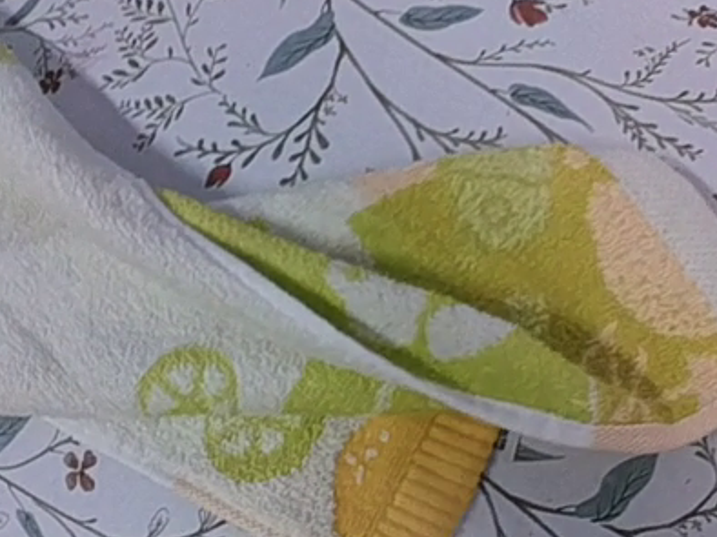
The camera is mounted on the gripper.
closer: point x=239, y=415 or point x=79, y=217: Point x=239, y=415
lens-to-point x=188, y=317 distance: 7in
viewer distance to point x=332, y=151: 8in
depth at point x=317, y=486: 6in
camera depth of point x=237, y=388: 6in
